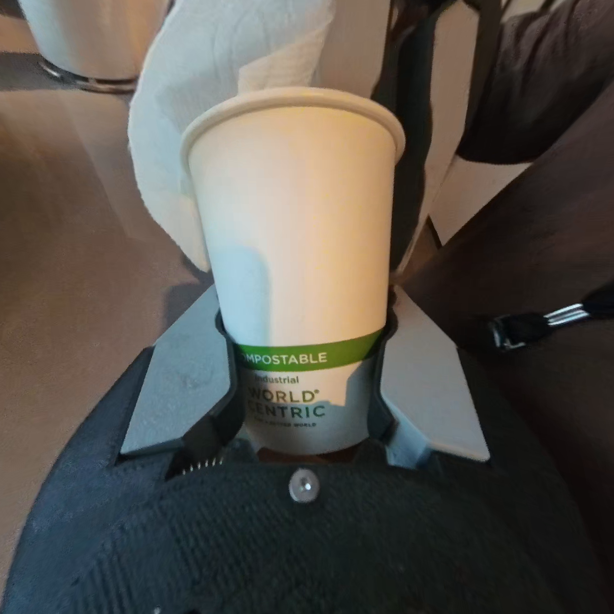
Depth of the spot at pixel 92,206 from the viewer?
around 24.9 cm

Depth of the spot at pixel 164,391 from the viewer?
around 7.3 cm

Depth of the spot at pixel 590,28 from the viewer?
around 20.4 cm

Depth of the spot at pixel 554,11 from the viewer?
around 22.4 cm

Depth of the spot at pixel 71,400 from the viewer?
around 15.7 cm

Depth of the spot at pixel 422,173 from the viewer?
around 10.1 cm

